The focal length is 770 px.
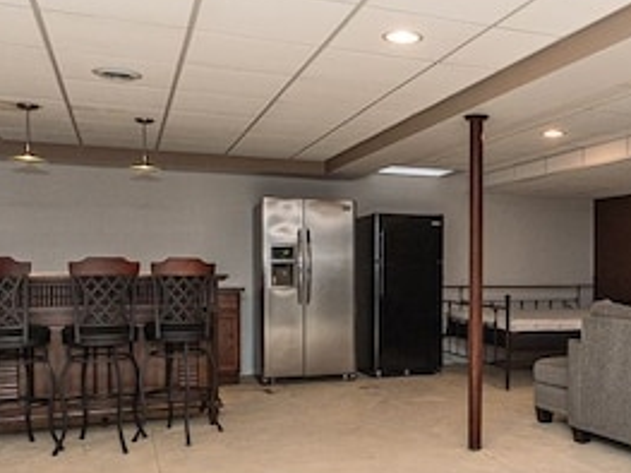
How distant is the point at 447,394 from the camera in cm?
695

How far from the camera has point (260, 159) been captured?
8.21 metres

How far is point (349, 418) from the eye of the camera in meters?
6.04

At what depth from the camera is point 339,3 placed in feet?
11.3

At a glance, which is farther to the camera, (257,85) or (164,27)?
(257,85)

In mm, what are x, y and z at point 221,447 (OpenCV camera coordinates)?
(-592, 1399, 5221)

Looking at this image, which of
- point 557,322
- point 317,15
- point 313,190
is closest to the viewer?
point 317,15

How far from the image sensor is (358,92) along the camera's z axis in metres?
5.07

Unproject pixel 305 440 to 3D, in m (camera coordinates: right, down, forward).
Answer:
(-0.05, 1.41, 5.34)

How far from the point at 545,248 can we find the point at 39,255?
18.6 feet

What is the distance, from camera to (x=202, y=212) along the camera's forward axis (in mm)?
8440

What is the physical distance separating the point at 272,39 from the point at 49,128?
3.44 m

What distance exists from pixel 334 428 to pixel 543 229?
4.89 m

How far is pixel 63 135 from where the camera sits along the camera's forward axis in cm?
723

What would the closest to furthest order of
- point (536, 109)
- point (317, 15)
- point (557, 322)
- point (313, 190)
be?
1. point (317, 15)
2. point (536, 109)
3. point (557, 322)
4. point (313, 190)

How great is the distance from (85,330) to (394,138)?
107 inches

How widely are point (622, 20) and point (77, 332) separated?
4.01 meters

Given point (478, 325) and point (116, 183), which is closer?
point (478, 325)

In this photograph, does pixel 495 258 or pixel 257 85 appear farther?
pixel 495 258

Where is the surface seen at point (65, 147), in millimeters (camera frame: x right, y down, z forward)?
(-2261, -808, 7857)

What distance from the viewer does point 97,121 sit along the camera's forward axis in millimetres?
6512

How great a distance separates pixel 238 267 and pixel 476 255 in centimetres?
384

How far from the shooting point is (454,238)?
30.5ft
